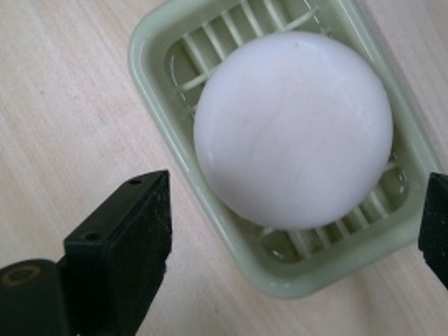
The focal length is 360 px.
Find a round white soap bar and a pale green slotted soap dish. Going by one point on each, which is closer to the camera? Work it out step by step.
Round white soap bar: pixel (293, 131), depth ≈ 11.1 cm
Pale green slotted soap dish: pixel (252, 2), depth ≈ 14.2 cm
Comparison: 11.1 < 14.2
Closer to the camera: round white soap bar
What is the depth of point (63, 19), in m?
0.162
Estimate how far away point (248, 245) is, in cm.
13.7
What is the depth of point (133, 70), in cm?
13.2
